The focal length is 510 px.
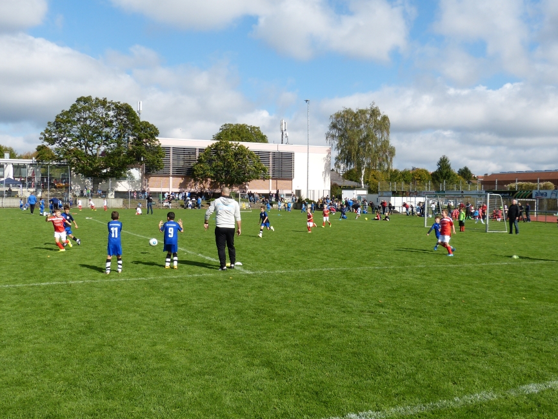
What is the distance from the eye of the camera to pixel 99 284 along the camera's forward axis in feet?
33.2

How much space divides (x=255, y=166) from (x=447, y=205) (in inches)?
1404

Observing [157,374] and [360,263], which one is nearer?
[157,374]

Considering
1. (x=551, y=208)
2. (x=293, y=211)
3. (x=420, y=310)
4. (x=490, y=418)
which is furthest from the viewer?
(x=293, y=211)

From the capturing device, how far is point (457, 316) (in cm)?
770

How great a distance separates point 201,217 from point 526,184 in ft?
144

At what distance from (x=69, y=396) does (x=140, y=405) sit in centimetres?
72

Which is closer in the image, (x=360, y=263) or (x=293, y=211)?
(x=360, y=263)

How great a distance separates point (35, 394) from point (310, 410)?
252cm

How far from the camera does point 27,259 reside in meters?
13.7

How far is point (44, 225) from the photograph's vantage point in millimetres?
26711

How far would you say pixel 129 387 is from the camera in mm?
4849

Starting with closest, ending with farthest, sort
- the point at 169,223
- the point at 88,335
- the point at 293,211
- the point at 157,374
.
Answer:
1. the point at 157,374
2. the point at 88,335
3. the point at 169,223
4. the point at 293,211

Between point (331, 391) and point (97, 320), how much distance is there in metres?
4.00

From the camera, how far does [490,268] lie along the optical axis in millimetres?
12856

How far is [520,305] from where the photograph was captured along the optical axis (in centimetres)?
852

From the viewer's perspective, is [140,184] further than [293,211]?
Yes

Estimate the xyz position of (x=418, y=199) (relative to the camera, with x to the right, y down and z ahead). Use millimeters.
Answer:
(15845, -1094, 57271)

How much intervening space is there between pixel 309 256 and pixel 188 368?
9.88m

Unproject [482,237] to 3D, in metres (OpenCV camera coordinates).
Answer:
(9.30, 1.30, 23.09)

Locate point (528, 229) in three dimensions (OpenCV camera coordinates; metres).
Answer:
(15.00, 1.21, 30.47)

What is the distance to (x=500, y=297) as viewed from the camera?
29.8 ft

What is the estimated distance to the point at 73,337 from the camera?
6.43 meters
